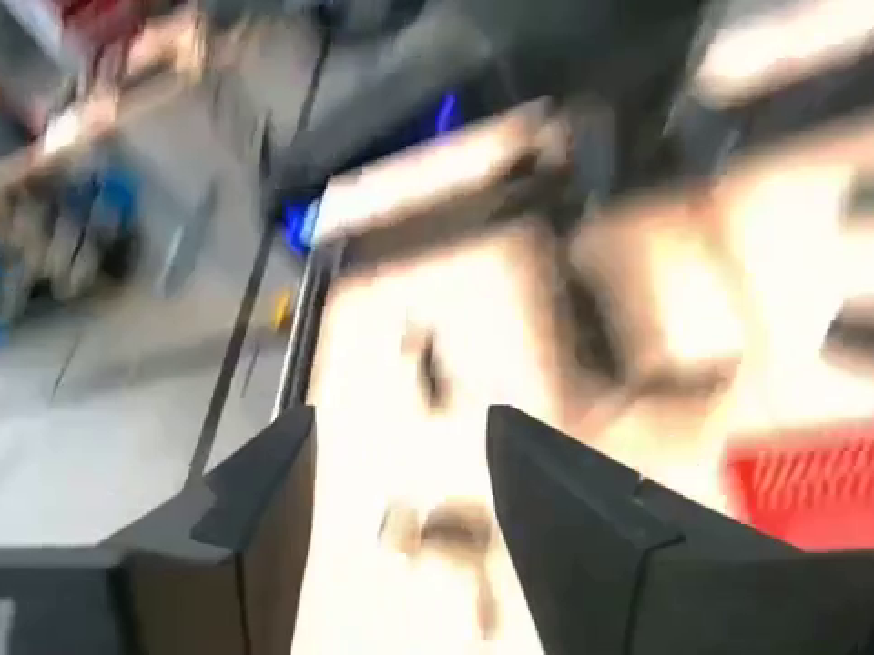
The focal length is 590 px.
> Give me the side offset to the red basket @ (831,493), measured from the fingertips. [centimetres]
right by 25.6 cm
> Teleop check — nudging the hand 30 cm forward, would it still be short of the red basket @ (831,493)? (yes/no)
no
